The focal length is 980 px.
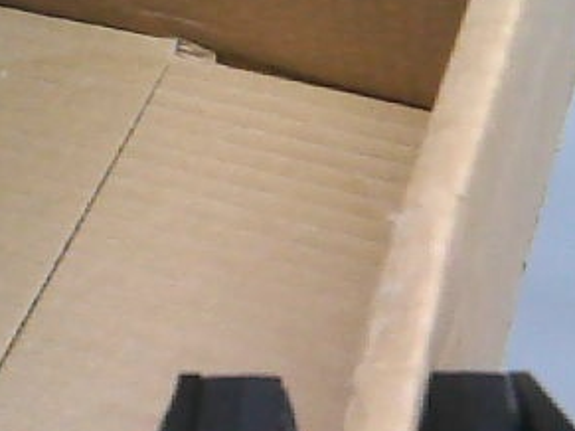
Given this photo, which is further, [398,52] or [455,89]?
[398,52]

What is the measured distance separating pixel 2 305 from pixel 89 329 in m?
0.032

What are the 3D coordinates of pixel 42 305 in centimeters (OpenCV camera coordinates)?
(-8.0, 2.9, 33.1)

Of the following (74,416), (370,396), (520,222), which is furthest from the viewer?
(74,416)

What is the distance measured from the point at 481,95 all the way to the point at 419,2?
0.207m

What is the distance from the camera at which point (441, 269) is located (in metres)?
0.102

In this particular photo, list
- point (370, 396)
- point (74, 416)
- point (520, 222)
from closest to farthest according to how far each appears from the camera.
point (370, 396) → point (520, 222) → point (74, 416)

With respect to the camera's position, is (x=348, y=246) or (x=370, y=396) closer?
(x=370, y=396)

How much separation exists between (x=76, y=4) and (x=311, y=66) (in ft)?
0.322

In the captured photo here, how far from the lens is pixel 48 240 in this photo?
34.2 cm

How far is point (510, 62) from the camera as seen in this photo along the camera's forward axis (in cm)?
11.7

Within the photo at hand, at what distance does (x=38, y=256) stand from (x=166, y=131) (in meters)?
0.062

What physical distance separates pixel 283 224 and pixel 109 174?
0.068m

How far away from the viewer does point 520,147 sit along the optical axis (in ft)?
0.500

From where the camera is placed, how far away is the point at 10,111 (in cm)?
37.0

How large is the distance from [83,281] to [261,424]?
0.801 feet

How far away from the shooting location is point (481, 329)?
154 mm

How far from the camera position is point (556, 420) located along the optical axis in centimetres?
9.7

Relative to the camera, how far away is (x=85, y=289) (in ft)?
1.089

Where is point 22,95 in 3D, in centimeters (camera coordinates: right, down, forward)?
(-9.9, -4.5, 37.3)

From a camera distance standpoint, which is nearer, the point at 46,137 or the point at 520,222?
the point at 520,222

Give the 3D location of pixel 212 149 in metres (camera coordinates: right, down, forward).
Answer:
(-0.027, -0.024, 0.350)

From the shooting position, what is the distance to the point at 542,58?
0.156 m
